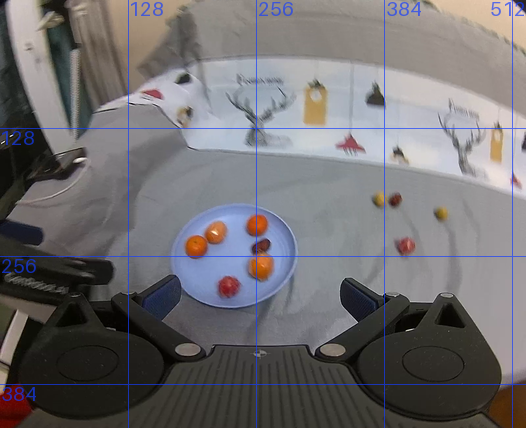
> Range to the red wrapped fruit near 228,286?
13.2 inches
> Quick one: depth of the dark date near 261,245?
15.5 inches
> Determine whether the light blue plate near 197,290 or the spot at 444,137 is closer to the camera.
the light blue plate near 197,290
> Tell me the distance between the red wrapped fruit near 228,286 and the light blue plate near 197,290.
2.1 inches
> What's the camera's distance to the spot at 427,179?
19.8 inches
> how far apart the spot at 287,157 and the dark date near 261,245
10.9 inches
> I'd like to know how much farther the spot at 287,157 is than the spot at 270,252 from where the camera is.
7.4 inches
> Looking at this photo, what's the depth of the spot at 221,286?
13.3 inches
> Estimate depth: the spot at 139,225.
17.7 inches
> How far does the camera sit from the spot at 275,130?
25.1 inches
